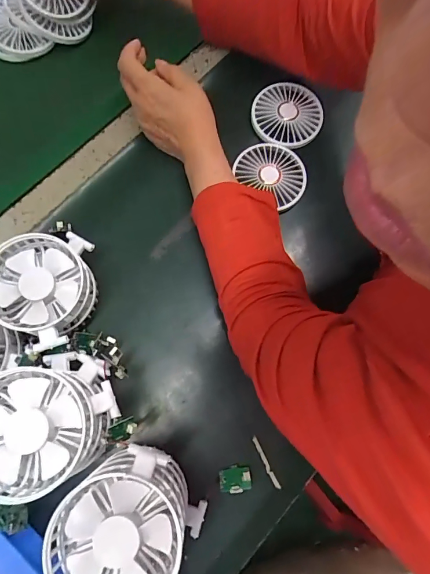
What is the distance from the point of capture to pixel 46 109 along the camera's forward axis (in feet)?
1.728

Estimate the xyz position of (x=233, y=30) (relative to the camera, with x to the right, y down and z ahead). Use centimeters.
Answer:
(2.3, -31.1, 46.2)

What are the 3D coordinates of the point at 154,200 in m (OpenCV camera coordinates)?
(-0.074, -0.106, 0.468)

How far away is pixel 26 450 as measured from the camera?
0.277 metres

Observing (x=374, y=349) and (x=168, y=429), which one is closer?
(x=374, y=349)

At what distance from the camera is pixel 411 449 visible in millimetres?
144

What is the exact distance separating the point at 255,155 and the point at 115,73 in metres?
0.226

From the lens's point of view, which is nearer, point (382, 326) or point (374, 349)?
point (374, 349)

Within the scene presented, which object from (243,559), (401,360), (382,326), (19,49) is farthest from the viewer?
(19,49)

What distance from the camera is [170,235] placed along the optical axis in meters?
0.440

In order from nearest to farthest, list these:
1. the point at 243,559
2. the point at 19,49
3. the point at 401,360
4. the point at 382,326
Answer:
the point at 401,360
the point at 382,326
the point at 243,559
the point at 19,49

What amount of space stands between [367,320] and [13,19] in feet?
1.835

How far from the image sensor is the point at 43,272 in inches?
14.10

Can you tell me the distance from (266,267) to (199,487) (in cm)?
22.6

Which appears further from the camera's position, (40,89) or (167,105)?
(40,89)

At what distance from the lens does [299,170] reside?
0.453 m

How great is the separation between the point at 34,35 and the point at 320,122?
0.380m

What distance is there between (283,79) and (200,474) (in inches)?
18.43

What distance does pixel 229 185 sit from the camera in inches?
15.68

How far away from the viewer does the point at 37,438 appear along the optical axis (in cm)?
28.0

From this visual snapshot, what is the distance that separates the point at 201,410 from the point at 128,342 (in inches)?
4.31

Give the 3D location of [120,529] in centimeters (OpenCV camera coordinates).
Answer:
(-6.6, 16.9, 26.7)

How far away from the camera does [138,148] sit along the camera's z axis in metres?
0.453
